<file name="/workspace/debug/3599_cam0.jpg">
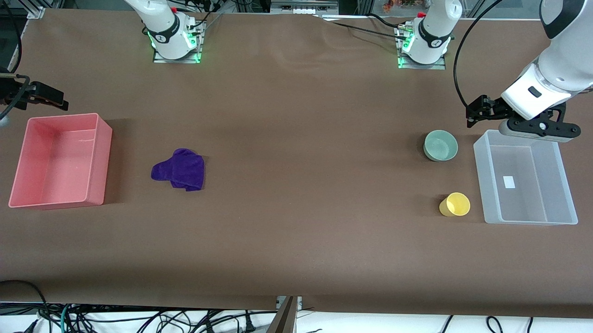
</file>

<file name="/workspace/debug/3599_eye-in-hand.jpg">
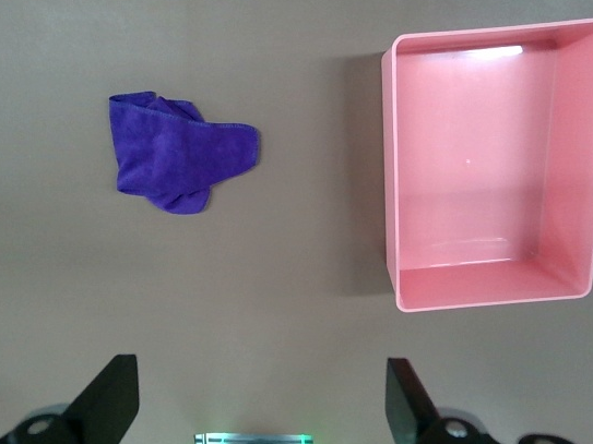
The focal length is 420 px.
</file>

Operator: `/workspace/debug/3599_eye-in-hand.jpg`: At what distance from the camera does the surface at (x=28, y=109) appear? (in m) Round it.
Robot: ~0.54 meters.
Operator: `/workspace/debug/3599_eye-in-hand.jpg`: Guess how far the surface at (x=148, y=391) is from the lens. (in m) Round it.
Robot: ~0.68 meters.
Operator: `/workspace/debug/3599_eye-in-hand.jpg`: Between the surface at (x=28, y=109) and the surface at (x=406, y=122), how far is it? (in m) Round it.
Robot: ~0.49 meters.
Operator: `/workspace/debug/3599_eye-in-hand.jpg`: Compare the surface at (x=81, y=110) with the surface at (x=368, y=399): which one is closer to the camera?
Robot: The surface at (x=81, y=110).
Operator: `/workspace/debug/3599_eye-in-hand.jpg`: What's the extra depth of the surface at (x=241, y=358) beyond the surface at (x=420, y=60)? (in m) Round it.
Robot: ~0.13 meters.
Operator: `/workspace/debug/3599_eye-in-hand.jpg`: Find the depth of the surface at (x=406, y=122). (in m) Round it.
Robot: ~0.55 meters.
